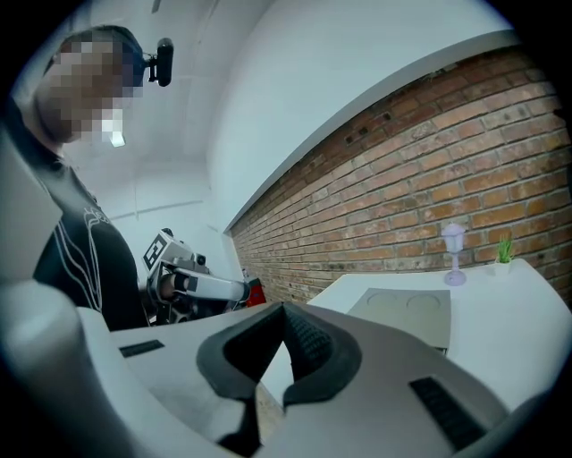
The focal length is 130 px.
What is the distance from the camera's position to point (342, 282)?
58.2 centimetres

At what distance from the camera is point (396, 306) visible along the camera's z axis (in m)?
0.24

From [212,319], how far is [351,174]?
0.65 m

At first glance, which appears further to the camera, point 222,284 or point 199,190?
point 199,190

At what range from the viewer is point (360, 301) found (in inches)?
12.84

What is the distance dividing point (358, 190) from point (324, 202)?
191 mm

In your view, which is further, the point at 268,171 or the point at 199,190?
the point at 199,190

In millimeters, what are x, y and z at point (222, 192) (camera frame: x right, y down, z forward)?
(-875, -521, 1705)

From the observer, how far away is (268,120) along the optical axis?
27.07 inches

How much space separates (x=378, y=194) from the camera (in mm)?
471

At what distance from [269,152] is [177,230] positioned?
6.808 feet

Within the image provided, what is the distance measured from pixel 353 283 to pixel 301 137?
695 mm

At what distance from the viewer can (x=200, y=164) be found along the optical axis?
2.23 metres

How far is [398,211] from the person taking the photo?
1.387ft

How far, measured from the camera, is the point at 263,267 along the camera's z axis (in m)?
1.47

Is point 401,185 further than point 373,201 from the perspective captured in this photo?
No

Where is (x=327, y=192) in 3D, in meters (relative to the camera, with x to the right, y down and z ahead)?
(0.210, -0.196, 0.661)
